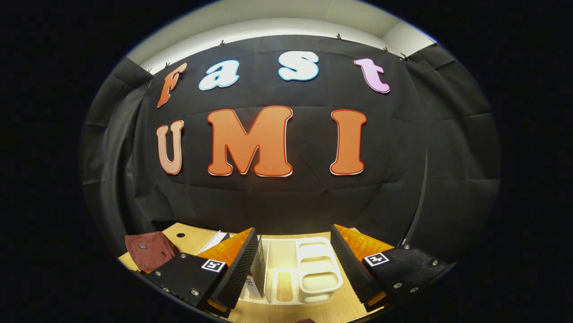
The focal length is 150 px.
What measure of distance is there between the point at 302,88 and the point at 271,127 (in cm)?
22.5

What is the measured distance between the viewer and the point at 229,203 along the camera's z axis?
595mm

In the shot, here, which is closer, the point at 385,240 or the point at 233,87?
the point at 233,87

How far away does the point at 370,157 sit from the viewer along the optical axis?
1.752 ft

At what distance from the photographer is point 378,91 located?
487mm

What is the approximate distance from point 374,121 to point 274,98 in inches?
16.85

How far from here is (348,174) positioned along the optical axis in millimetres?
549

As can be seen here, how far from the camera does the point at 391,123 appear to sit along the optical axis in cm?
50.8

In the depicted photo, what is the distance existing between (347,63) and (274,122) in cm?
50.9

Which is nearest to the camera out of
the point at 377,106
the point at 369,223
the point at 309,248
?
the point at 309,248

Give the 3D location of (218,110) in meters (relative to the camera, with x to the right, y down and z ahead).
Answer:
(-0.289, -0.259, 0.516)

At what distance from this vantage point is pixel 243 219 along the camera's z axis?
62.0cm

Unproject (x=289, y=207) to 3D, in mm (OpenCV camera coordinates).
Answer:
(9, 209, 596)

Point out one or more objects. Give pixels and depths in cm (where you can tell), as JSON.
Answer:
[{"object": "desk", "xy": [187, 237], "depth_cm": 52.9}, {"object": "dark book", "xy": [258, 271]}, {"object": "bookshelf", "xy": [313, 269]}, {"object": "schoolbag", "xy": [148, 249]}]

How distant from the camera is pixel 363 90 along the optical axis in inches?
19.38

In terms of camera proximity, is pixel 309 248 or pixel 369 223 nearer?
pixel 309 248

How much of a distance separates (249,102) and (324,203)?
565mm

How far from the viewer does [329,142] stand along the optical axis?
1.709ft
